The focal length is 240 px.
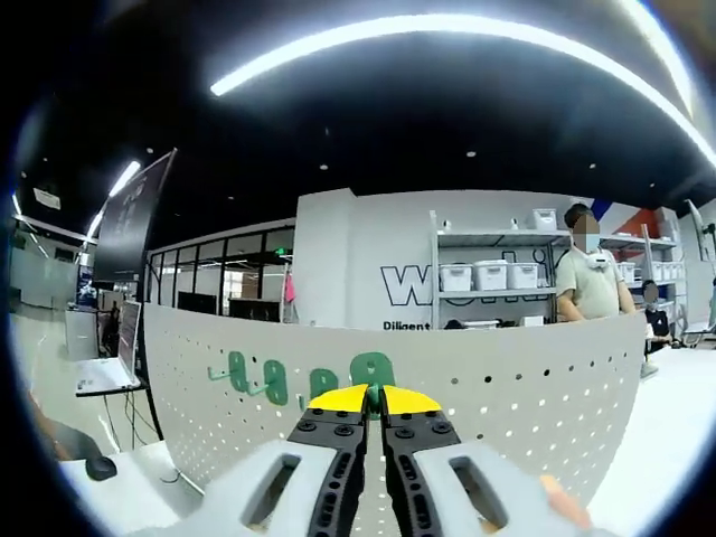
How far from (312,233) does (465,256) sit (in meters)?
1.866

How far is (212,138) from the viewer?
1.767 meters

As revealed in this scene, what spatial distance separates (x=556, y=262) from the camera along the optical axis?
2.278m

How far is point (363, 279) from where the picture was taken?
9.296 ft

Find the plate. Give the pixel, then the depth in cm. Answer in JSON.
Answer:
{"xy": [526, 392], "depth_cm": 13.7}

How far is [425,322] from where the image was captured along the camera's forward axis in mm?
2578

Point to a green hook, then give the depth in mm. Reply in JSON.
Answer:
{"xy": [371, 368], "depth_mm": 128}

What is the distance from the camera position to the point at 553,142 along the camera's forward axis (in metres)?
1.639

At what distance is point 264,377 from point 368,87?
2045 millimetres

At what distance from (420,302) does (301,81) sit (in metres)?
2.509

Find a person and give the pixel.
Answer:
(591, 285)

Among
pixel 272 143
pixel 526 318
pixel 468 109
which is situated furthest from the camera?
pixel 272 143

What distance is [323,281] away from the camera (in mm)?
2714

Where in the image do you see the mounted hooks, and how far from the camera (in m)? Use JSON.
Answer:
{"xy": [274, 383], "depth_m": 0.188}

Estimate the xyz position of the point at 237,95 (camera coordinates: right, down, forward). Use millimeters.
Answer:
(-1151, -1553, 1343)

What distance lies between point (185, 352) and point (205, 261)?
204.64 inches

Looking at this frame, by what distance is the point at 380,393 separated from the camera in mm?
108

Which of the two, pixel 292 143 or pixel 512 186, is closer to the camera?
pixel 292 143

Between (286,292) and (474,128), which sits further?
(286,292)

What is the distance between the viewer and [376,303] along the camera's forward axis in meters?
2.748

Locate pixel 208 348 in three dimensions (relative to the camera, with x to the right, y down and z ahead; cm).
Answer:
(-18.6, 8.3, 21.5)
